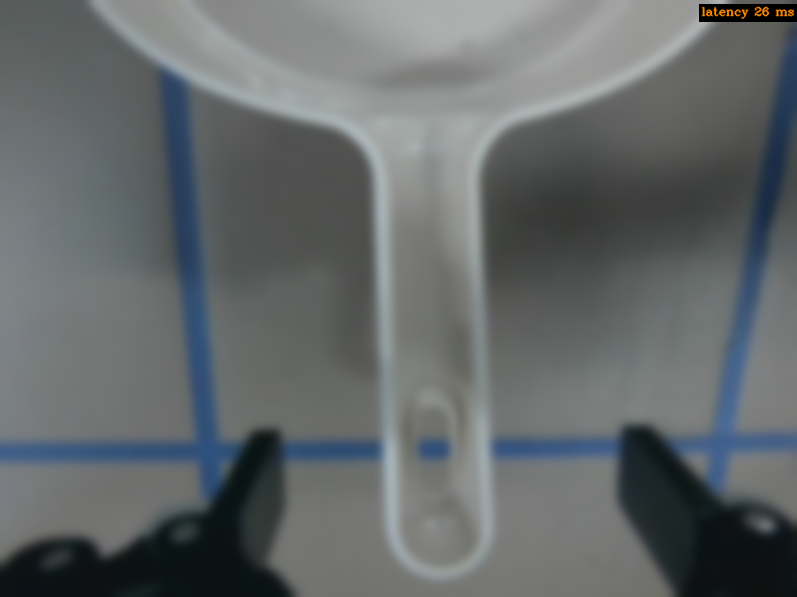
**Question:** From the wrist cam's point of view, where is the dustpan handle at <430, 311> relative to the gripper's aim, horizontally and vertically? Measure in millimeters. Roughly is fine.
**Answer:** Left 6 millimeters and up 32 millimeters.

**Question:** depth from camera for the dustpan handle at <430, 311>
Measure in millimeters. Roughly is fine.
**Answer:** 169 millimeters.

